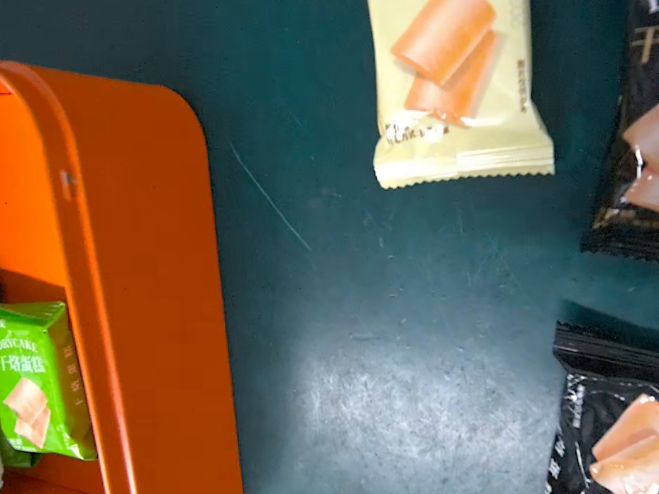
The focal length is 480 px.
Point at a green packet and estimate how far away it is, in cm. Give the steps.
Pixel: (26, 332)
Edges: (20, 305), (50, 453)
Apparent size = √((50 − 20)² + (453 − 305)²) = 151 px
Physical size ≈ 6.7 cm
Distance = focal length × physical size / apparent size = 480 × 6.7 / 151 = 21.3 cm
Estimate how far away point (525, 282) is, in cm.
15.6
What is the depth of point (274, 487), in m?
0.216
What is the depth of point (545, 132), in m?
0.135
